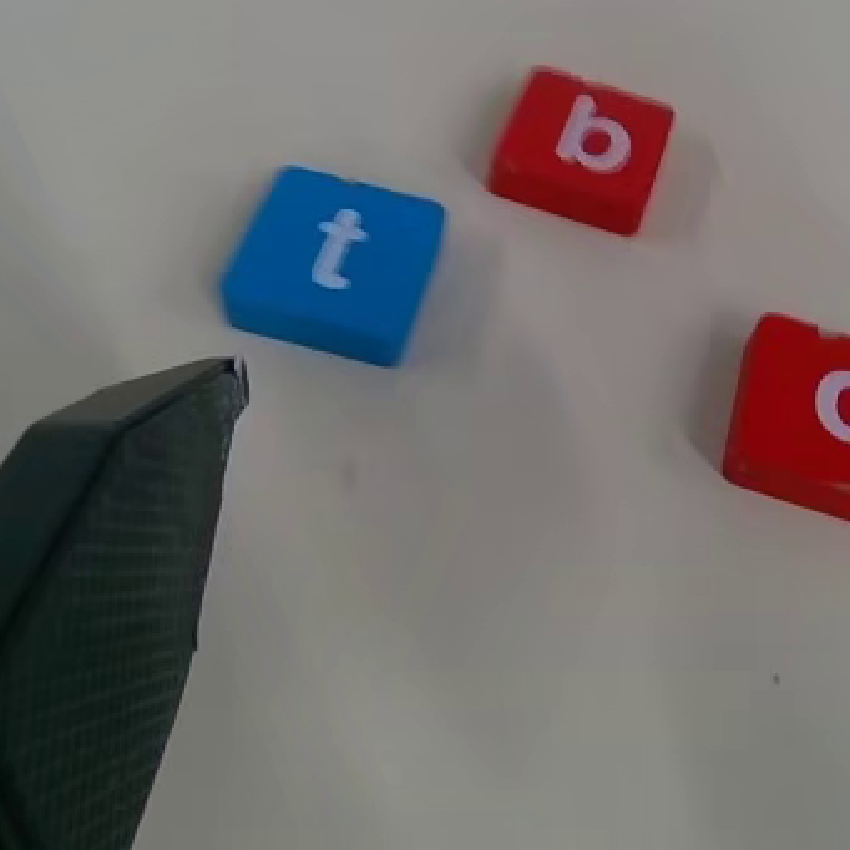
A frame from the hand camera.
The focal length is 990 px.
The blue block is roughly 33 millimeters across.
